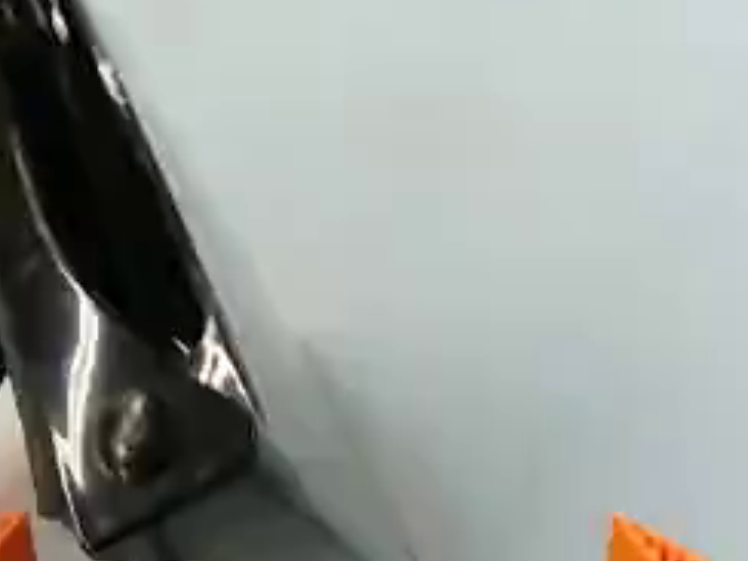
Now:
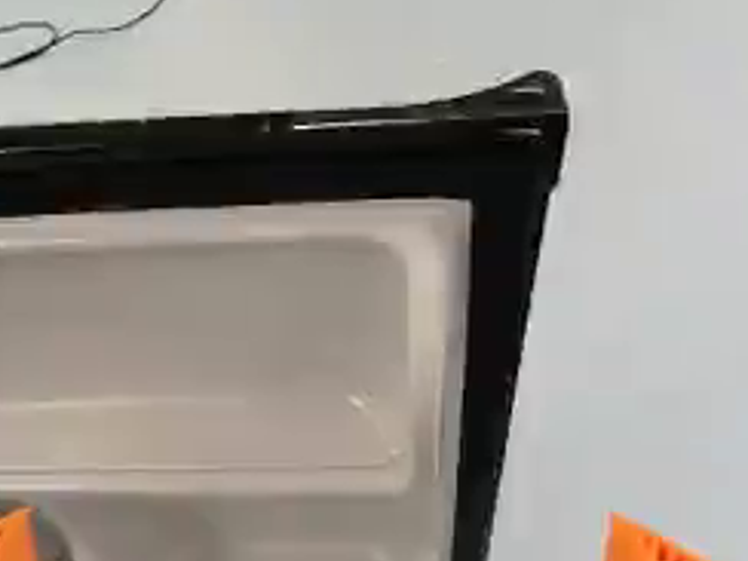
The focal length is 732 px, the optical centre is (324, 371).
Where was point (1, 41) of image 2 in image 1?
out of view
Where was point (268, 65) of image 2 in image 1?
out of view
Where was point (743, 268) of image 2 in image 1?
out of view
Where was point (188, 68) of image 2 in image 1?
out of view
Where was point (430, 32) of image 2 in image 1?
out of view
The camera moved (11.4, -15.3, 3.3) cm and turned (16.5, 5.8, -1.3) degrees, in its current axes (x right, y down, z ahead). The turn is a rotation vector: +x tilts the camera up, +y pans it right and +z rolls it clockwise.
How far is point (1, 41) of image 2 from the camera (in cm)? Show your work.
Match in image 1: out of view, so can't triangulate
Depth by eye ≈ 214.1 cm
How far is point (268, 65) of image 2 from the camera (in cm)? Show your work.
Match in image 1: out of view, so can't triangulate
Depth by eye ≈ 189.3 cm
